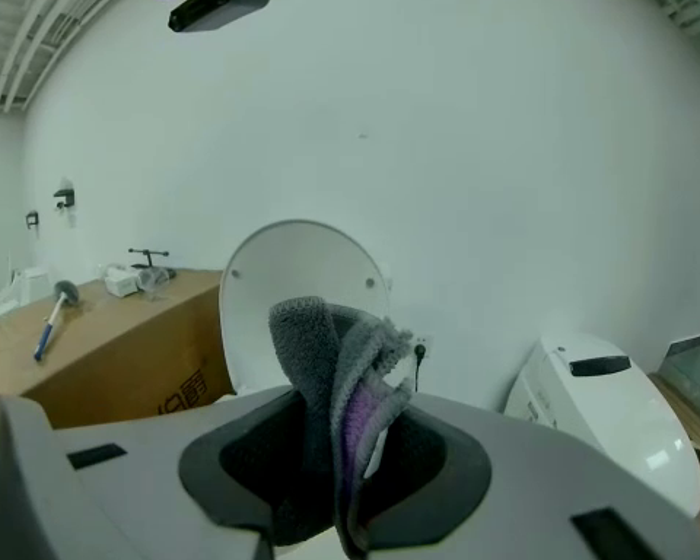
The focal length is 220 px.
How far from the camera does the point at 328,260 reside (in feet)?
1.277

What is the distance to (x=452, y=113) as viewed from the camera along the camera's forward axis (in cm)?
47.6

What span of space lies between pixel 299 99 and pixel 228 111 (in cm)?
23.4

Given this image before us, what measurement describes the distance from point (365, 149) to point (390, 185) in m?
0.117

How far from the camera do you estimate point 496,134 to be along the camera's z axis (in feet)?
1.562

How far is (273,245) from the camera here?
0.395 m

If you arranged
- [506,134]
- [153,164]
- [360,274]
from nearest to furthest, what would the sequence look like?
[360,274]
[506,134]
[153,164]

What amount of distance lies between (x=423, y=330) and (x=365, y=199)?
0.418m

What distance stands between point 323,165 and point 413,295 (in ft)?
1.440

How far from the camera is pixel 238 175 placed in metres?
0.572

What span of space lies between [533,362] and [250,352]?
2.598ft

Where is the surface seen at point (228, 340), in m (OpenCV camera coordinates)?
(-0.272, 0.136, 0.442)

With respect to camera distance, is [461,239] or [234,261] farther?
[461,239]

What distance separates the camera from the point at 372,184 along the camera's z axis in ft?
1.806

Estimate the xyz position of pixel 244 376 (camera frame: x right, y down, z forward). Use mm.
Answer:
(-249, 231, 463)

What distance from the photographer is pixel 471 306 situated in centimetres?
60.5

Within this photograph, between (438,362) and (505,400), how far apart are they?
0.359 m

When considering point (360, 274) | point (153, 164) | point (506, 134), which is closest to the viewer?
point (360, 274)

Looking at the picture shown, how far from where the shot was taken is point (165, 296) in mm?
470

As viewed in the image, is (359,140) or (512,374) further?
(512,374)

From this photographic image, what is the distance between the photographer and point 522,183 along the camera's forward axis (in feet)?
1.642

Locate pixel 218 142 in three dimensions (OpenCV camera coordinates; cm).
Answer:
(-40.3, -42.7, 54.7)

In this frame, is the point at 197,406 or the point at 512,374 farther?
the point at 512,374
